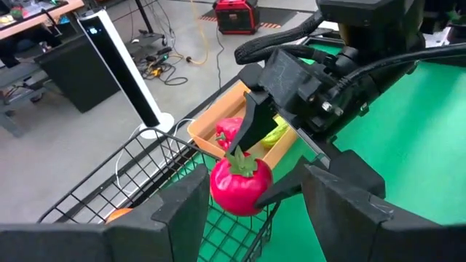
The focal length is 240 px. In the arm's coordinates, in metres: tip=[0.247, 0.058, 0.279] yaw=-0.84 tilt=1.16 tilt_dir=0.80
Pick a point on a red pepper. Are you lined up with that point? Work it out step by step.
Red pepper: pixel (228, 124)
Going straight down, the gripper lands: below the image
Gap right in the image ≈ -0.057 m
Gap up in the image ≈ 0.285 m
Image right, in the arm's axes = (cos(yaw), sin(yaw)) = (cos(-0.84), sin(-0.84)) = (0.667, -0.745)
Image up, in the arm's axes = (-sin(yaw), cos(yaw)) = (0.745, 0.667)
Move = gap right × image right + gap up × image up = -0.057 × (0.667, -0.745) + 0.285 × (0.745, 0.667) = (0.174, 0.233) m
Target = tip + move = (0.247, 0.058) + (0.174, 0.233) = (0.421, 0.291) m
Distance to move = √(0.174² + 0.233²) = 0.291 m
Lined up (within 0.02 m)? 0.291 ≥ 0.02, so no
